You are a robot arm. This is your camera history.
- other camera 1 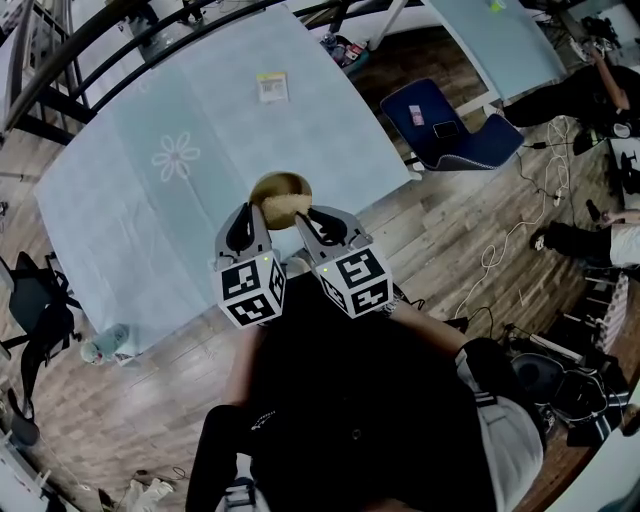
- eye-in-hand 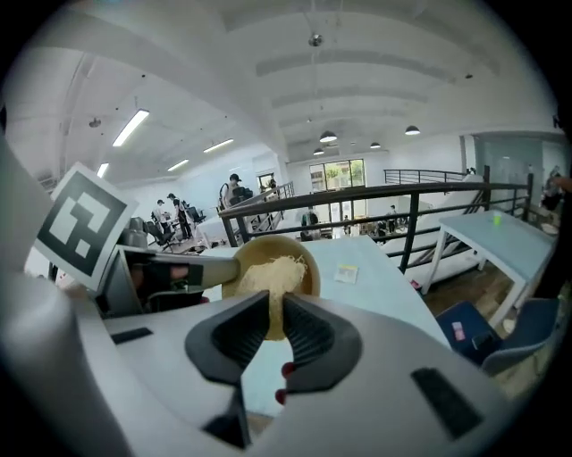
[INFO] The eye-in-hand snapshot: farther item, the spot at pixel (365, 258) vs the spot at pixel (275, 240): spot at pixel (365, 258)
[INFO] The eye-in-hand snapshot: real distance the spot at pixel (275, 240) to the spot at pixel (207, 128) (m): 4.92
